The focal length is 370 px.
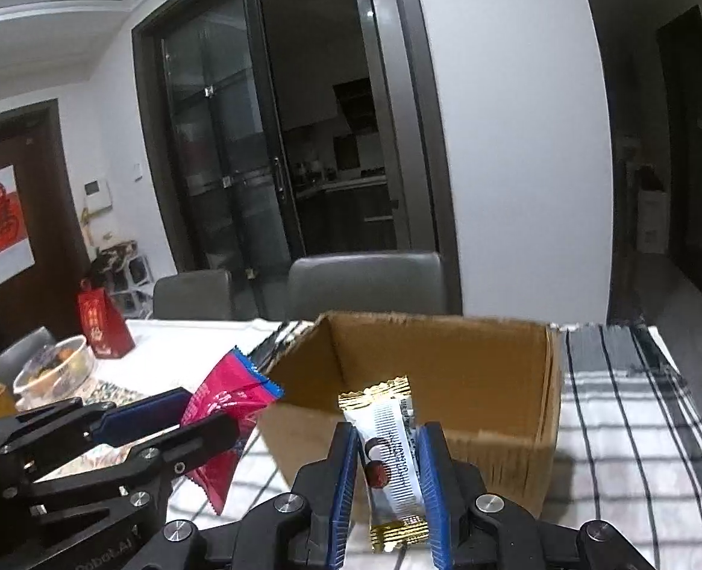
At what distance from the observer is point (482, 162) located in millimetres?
1202

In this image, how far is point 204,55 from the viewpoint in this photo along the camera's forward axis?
1.561m

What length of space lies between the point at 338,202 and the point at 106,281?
7.449 feet

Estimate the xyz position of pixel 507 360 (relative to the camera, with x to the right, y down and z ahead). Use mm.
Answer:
(144, 67, 316)

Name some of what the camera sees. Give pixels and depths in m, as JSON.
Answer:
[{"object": "box", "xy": [442, 375], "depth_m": 0.357}, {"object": "gold-ended bar", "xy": [391, 466], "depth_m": 0.111}]

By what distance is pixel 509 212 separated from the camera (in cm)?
123.2

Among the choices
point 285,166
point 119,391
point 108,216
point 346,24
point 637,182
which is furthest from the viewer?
point 346,24

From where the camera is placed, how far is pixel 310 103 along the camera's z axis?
352.1 cm

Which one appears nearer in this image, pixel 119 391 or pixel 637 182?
pixel 119 391

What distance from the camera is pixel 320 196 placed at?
3.630 metres

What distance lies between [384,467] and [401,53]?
5.003 feet

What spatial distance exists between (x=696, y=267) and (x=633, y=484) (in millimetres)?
2856

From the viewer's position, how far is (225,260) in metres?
2.019

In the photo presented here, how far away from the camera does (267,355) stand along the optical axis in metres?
0.671

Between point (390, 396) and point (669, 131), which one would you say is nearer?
point (390, 396)

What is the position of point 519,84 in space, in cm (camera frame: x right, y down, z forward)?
(54.1, -70.2, 103.8)

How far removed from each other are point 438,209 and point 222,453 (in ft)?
4.266

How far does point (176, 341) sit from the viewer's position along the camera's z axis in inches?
32.98
